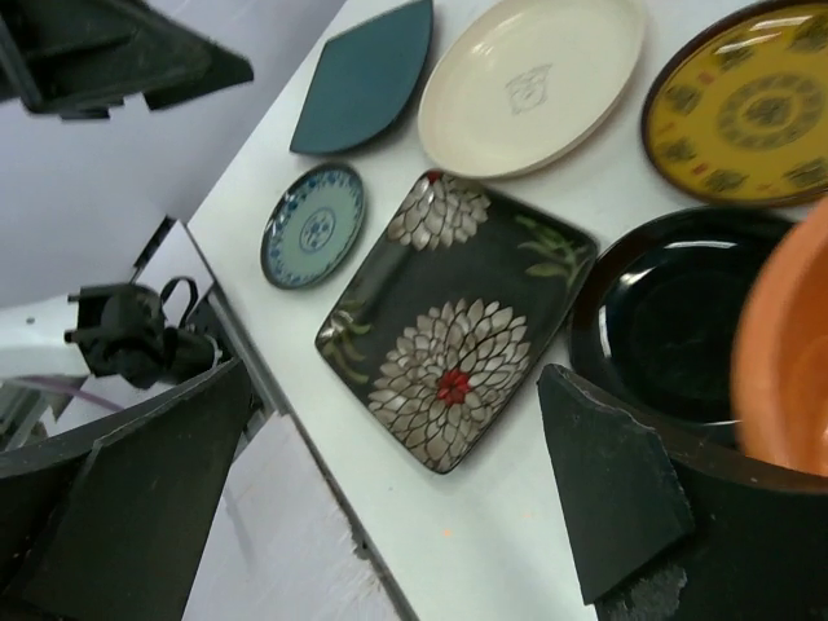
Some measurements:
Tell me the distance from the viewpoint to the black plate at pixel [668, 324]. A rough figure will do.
Approximately 30 cm.

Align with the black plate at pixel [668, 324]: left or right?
right

